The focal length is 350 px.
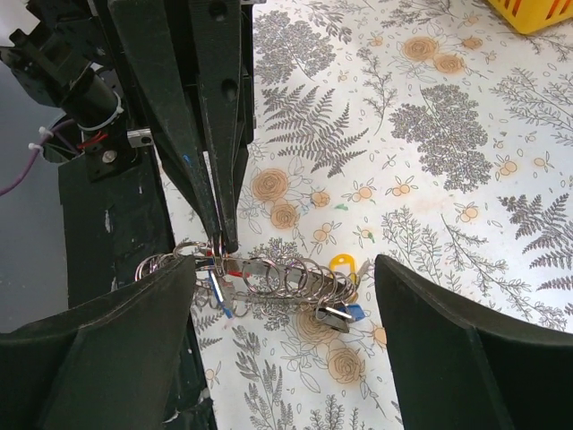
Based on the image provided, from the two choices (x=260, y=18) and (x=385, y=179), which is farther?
(x=260, y=18)

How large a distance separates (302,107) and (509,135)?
0.213 m

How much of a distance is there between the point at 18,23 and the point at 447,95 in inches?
16.56

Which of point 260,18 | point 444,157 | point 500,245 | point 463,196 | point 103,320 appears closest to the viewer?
point 103,320

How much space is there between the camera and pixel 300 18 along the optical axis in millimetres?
474

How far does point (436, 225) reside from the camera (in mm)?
310

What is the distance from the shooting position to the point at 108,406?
0.078m

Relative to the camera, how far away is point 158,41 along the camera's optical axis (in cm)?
15.0

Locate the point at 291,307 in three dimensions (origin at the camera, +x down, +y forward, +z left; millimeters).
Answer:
(78, 308, -4)

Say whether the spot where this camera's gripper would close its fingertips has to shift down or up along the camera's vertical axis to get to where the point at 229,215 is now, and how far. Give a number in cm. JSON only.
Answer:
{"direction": "up", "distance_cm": 2.1}

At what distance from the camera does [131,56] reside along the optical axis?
150 millimetres

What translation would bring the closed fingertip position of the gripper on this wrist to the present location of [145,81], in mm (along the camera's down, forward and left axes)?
(-80, 6, 62)

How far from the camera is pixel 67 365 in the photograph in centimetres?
6.3

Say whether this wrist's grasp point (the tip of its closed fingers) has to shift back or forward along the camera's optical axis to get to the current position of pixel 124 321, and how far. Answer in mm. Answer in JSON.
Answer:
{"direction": "back", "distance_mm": 64}

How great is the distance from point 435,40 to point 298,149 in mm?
207

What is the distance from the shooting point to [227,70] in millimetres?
163

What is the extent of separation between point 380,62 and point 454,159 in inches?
6.07

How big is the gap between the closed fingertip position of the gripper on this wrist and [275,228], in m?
0.197

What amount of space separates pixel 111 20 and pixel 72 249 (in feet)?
1.031

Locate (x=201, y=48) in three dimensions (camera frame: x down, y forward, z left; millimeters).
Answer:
(-76, 156, 38)

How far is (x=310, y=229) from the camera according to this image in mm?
336

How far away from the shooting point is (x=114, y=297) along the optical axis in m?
0.096

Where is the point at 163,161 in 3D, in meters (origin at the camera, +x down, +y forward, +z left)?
(-0.034, 0.208, 0.073)

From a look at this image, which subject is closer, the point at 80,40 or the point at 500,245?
the point at 80,40

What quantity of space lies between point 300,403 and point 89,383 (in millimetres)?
238

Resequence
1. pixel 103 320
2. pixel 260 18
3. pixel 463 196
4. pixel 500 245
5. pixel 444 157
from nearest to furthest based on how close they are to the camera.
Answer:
pixel 103 320 → pixel 500 245 → pixel 463 196 → pixel 444 157 → pixel 260 18

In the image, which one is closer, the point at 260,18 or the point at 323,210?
the point at 323,210
